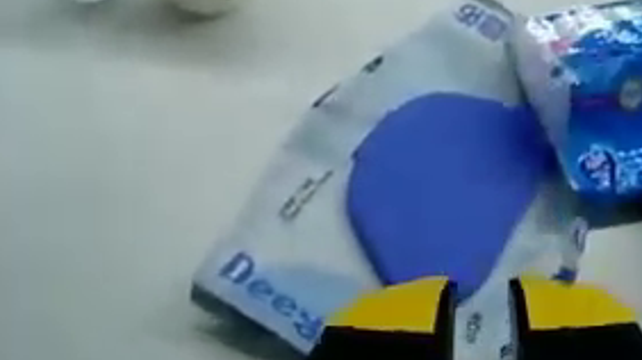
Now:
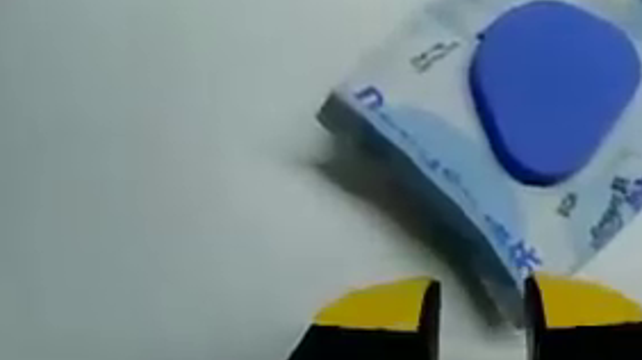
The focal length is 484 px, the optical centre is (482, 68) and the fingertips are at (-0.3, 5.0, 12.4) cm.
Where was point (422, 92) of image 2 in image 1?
[296, 243]
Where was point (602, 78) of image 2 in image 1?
[497, 171]
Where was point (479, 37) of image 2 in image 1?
[353, 158]
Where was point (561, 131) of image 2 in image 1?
[455, 244]
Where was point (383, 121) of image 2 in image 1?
[255, 293]
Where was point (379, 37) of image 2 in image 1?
[242, 191]
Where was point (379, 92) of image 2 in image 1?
[248, 257]
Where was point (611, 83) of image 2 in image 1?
[508, 174]
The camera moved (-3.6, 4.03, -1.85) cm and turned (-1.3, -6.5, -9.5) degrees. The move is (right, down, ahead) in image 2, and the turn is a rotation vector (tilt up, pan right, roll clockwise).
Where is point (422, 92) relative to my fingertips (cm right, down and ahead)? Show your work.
In image 1: (296, 243)
Lens distortion: too large to triangulate
Depth by eye ≈ 18.7 cm
Right of the camera = (x - centre x) * depth / focal length = (422 - 482) * 18.7 / 484 = -2.3 cm
Down from the camera = (y - centre y) * depth / focal length = (92 - 68) * 18.7 / 484 = 0.9 cm
Offset = (right, down, depth) - fingertips = (-2.3, 0.9, 18.7) - (-0.3, 5.0, 12.4) = (-2.0, -4.1, 6.3) cm
If I closed now, would that point be between the fingertips? no
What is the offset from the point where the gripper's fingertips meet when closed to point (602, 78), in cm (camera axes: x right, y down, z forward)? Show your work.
In image 1: (497, 171)
Lens distortion: small
Corrected for the turn = (497, 171) rotated by (1.3, 6.5, 9.5) degrees = (535, 166)
Parallax in y = 166 - 78 = 88 px
Pixels from centre = 166 - 68 = 98 px
Depth = (focal length * move down - pixels from centre * move ahead) / parallax = (484 * 4.03 - 98 * (-1.85)) / 88 = (1950.52 - (-181.3)) / 88 = 2131.82 / 88 = 24.2 cm
Right of the camera = (x - centre x) * depth / focal length = (602 - 482) * 24.2 / 484 = 6.0 cm
Down from the camera = (y - centre y) * depth / focal length = (78 - 68) * 24.2 / 484 = 0.5 cm
Offset = (right, down, depth) - fingertips = (6.0, 0.5, 24.2) - (-0.3, 5.0, 12.4) = (6.3, -4.5, 11.8) cm
If I closed now, would that point be between the fingertips? no
